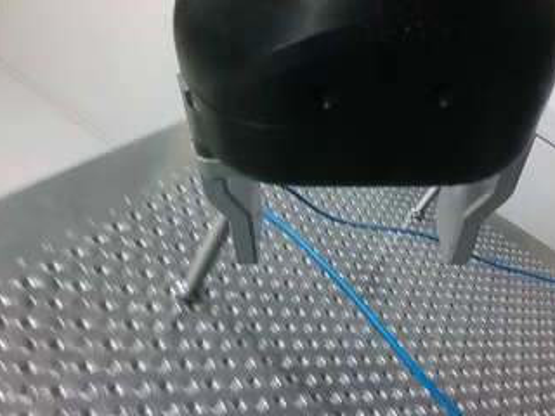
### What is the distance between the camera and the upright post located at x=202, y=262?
From the lens, the upright post located at x=202, y=262 is about 13.6 inches away.

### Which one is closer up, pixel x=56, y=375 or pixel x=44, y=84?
Of pixel x=44, y=84 and pixel x=56, y=375, the one nearer the lens is pixel x=56, y=375.

